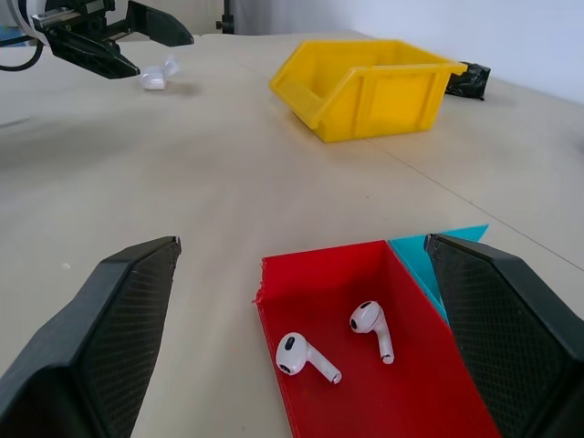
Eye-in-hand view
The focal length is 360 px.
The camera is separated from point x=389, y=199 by 35.3 centimetres.
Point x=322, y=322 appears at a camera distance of 22.5 centimetres.
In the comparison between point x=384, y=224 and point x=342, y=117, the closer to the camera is point x=384, y=224.
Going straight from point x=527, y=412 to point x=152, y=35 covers 42.6 centimetres.
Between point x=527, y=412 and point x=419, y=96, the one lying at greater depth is point x=419, y=96.
